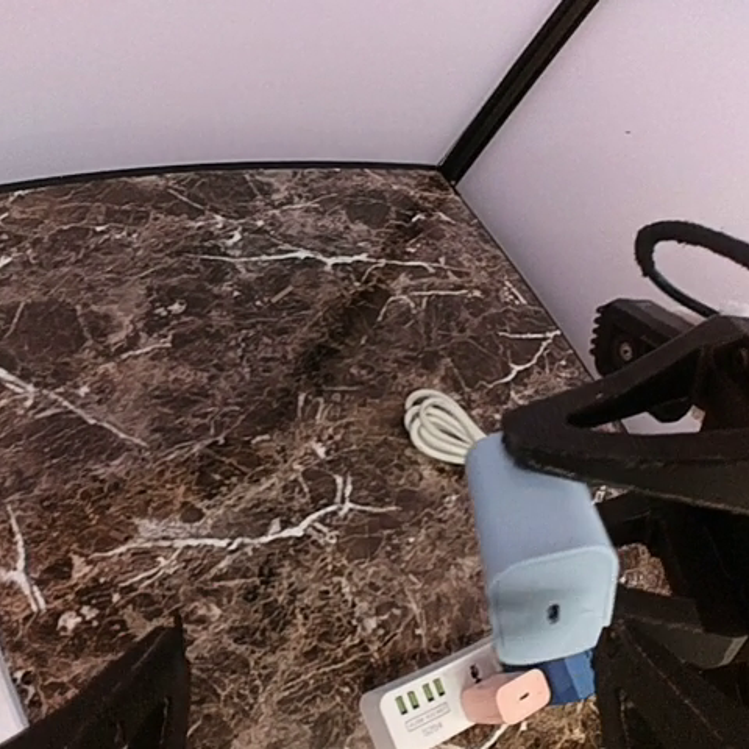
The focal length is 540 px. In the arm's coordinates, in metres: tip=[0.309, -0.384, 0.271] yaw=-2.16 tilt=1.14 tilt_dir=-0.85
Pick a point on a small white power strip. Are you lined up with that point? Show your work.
Small white power strip: at (411, 713)
Where the gripper would land if it went straight down: (196, 694)
Offset right in the image ≈ 0.133 m
Offset up in the image ≈ -0.004 m
Image right, in the arm's axes = (cos(yaw), sin(yaw)) = (cos(-2.16), sin(-2.16)) = (-0.556, -0.831)
Image up, in the arm's axes = (-sin(yaw), cos(yaw)) = (0.831, -0.556)
Move = offset right × image right + offset up × image up = 0.133 × (-0.556, -0.831) + (-0.004) × (0.831, -0.556) = (-0.077, -0.108) m
New position = tip + move = (0.309, -0.384) + (-0.077, -0.108) = (0.232, -0.492) m
Length of the move = √((-0.077)² + (-0.108)²) = 0.133 m
Lined up (within 0.02 m)? 0.133 ≥ 0.02, so no
